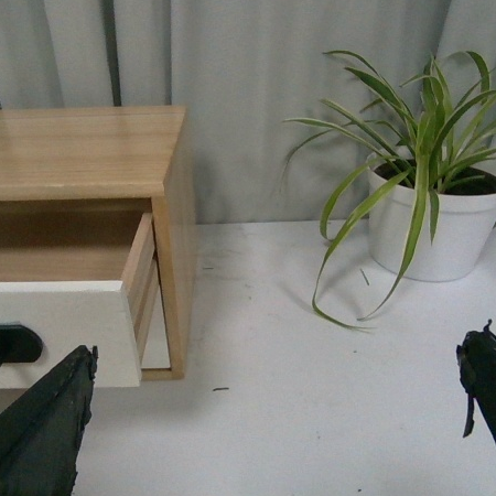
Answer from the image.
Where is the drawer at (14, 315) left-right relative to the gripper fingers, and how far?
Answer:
5 inches left
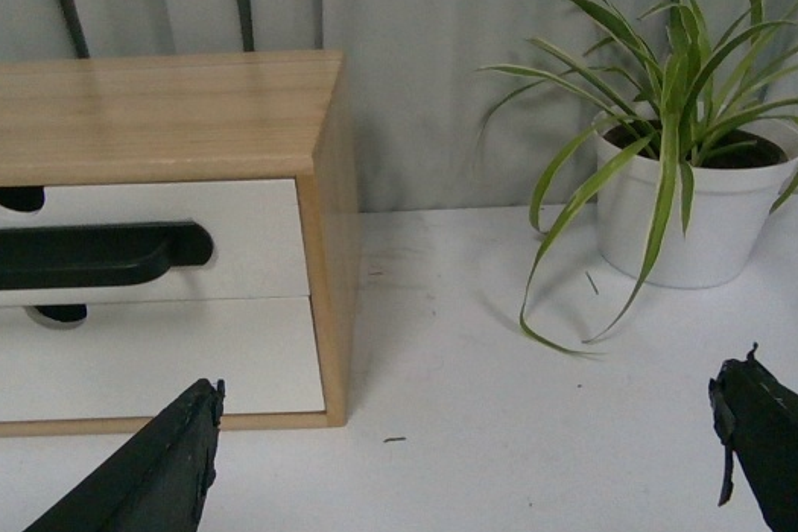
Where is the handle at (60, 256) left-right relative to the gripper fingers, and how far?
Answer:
7 inches left
